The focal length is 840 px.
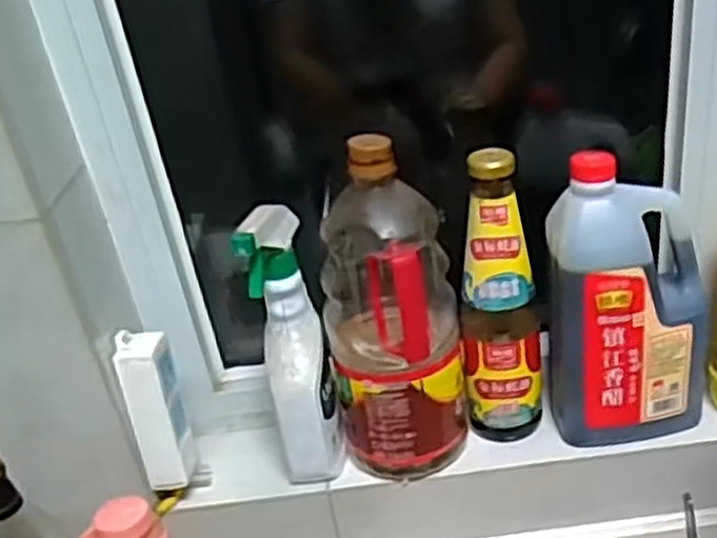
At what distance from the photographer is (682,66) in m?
0.693

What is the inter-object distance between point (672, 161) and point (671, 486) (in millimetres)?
300

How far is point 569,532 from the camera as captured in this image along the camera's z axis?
0.757 metres

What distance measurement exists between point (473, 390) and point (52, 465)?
35.6 cm

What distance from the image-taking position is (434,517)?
774mm

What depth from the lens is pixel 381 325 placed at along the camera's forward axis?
2.226 feet

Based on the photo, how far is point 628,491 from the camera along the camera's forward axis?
0.740m

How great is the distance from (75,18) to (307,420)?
1.136ft

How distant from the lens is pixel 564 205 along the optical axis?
67.1 cm

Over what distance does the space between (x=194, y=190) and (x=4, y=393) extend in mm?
1709

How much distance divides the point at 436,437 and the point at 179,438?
216mm

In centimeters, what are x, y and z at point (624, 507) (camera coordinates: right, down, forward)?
(25.2, 22.5, 74.1)

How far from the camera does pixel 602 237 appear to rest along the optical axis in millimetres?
653

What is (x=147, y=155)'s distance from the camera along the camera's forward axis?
2.409ft

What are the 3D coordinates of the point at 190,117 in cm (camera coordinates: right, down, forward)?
(-41.7, -38.4, 236.4)

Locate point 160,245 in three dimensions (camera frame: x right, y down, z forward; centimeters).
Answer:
(-16.1, -1.6, 75.8)

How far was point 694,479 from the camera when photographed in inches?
28.27

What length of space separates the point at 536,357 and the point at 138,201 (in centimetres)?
36.0
